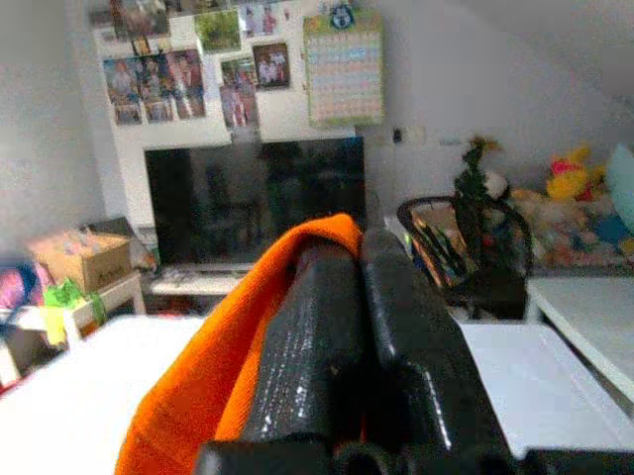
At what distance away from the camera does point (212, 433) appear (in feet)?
0.26

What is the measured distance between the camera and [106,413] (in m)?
0.51

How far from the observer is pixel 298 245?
8.6 centimetres

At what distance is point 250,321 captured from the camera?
0.09m

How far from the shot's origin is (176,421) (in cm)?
7.9

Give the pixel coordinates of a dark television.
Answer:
(252, 199)

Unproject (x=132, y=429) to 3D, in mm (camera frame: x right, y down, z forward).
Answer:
(-36, 39, 78)

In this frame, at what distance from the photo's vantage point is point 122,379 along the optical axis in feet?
1.91

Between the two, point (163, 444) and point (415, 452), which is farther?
point (163, 444)

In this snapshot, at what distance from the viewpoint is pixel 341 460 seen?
54mm

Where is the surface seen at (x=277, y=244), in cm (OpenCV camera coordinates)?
(-0.8, 0.3, 8.8)

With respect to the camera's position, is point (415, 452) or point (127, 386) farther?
point (127, 386)

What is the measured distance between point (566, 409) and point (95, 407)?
58.4 cm

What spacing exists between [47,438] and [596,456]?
587 mm

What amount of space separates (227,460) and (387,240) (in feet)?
0.17

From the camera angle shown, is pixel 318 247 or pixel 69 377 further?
pixel 69 377

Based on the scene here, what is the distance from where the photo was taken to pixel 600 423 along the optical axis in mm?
448
